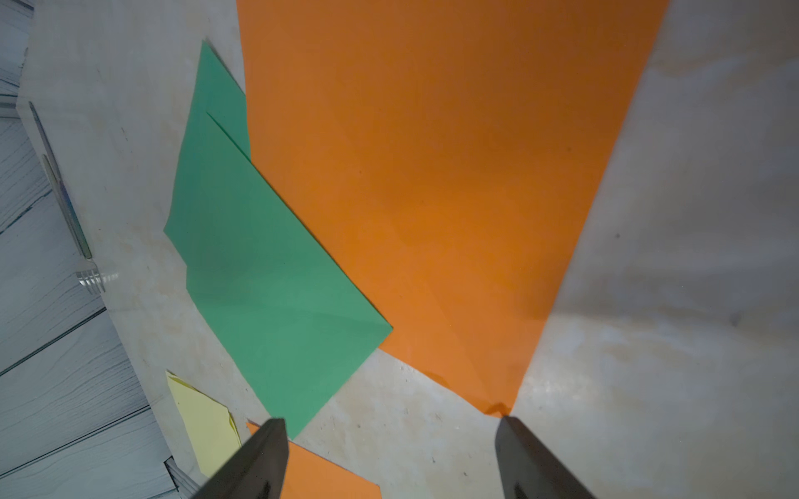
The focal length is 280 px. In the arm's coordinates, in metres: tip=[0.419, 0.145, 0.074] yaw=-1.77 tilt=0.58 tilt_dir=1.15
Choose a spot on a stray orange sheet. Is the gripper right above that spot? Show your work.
Stray orange sheet: pixel (432, 173)
Going straight down, the gripper lands at: (459, 334)
Error right in the picture ≈ -0.019 m
Error up in the picture ≈ 0.073 m
Picture right, in the arm's axes = (cos(yaw), sin(yaw)) = (cos(-1.77), sin(-1.77)) = (-0.198, -0.980)
Picture up, in the arm's axes = (-sin(yaw), cos(yaw)) = (0.980, -0.198)
Move = error right · picture right + error up · picture up = -0.019 · (-0.198, -0.980) + 0.073 · (0.980, -0.198) = (0.075, 0.004) m
Target = tip + move = (0.419, 0.145) + (0.075, 0.004) = (0.494, 0.149) m
Distance to move = √(0.075² + 0.004²) = 0.075 m
Lined up (within 0.02 m)? 0.075 ≥ 0.02, so no
